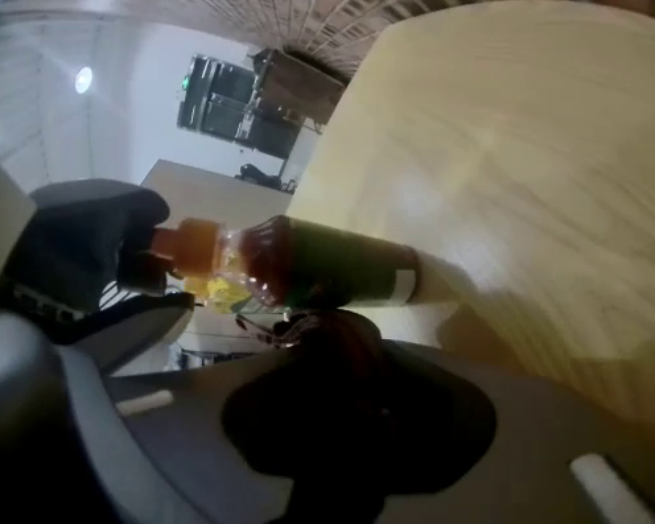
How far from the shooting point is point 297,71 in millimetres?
1209

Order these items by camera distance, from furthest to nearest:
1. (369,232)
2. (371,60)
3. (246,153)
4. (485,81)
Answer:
1. (246,153)
2. (371,60)
3. (369,232)
4. (485,81)

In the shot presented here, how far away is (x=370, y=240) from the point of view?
13.2 cm

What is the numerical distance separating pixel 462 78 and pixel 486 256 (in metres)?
0.16

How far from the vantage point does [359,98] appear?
0.28 m

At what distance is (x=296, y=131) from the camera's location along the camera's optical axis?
4.35 m

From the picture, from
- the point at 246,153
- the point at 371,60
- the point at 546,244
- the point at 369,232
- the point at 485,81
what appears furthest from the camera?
the point at 246,153

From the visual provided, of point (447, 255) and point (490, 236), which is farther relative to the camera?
point (447, 255)

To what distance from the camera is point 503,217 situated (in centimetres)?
8.6

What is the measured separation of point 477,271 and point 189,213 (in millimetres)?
1909

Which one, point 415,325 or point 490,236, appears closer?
point 490,236

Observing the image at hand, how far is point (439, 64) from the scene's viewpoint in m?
0.13

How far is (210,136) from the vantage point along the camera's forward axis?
4006 millimetres

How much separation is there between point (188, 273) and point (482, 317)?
0.17 metres

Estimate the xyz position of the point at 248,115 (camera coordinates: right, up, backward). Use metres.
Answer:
(-1.996, 3.375, -3.948)

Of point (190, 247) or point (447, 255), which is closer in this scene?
point (190, 247)

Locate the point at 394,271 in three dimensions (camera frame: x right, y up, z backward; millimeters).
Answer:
(46, -7, -132)

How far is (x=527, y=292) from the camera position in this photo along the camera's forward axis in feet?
0.24

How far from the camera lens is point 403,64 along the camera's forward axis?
7.15 inches

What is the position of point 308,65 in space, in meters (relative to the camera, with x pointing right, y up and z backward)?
(-0.236, 1.623, -1.227)

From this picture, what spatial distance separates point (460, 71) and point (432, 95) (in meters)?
0.04

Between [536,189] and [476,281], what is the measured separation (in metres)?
0.07

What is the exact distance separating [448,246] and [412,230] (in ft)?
0.12
